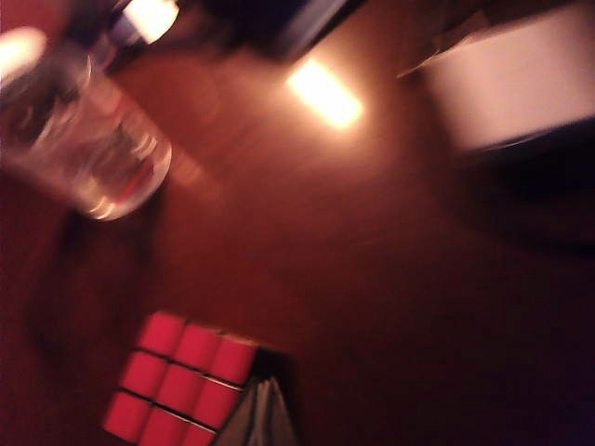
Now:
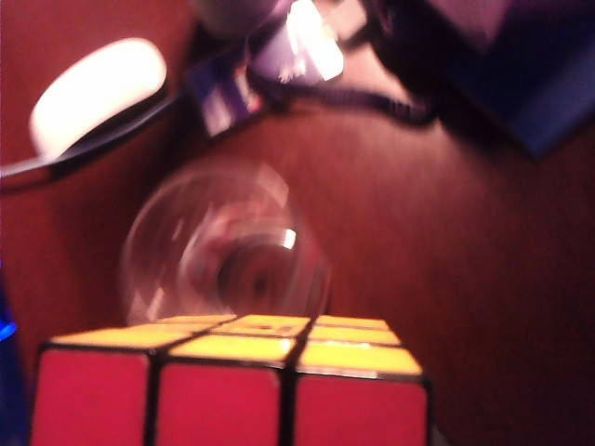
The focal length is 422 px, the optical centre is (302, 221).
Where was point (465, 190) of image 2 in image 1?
[266, 71]
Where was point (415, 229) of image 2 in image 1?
[232, 104]
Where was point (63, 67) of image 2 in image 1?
out of view
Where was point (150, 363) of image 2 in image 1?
on the gripper
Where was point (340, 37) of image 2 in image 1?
out of view
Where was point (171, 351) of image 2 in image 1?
on the gripper
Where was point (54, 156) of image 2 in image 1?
out of view
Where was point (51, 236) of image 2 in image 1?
out of view
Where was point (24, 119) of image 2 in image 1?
out of view
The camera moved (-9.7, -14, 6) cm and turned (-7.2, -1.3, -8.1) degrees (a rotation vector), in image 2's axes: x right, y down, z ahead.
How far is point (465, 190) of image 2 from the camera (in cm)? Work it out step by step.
In image 1: (266, 71)
Lens distortion: small
With the camera's turn undone = (266, 71) rotated by (7.2, 1.3, 8.1) degrees = (300, 5)
Shift in y = 5 − 190 = -185 px
Pixels from centre = 5 − 221 = -216 px
Depth = (focal length × move down − pixels from centre × move ahead) / shift = (422 × (-14) − (-216) × 6) / (-185) = (-5908 − (-1296)) / (-185) = -4612 / (-185) = 24.9 cm
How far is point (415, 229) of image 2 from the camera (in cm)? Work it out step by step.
In image 1: (232, 104)
Lens distortion: small
With the camera's turn undone = (232, 104) rotated by (7.2, 1.3, 8.1) degrees = (261, 37)
Shift in y = 37 − 229 = -192 px
Pixels from centre = 37 − 221 = -184 px
Depth = (focal length × move down − pixels from centre × move ahead) / shift = (422 × (-14) − (-184) × 6) / (-192) = (-5908 − (-1104)) / (-192) = -4804 / (-192) = 25.0 cm
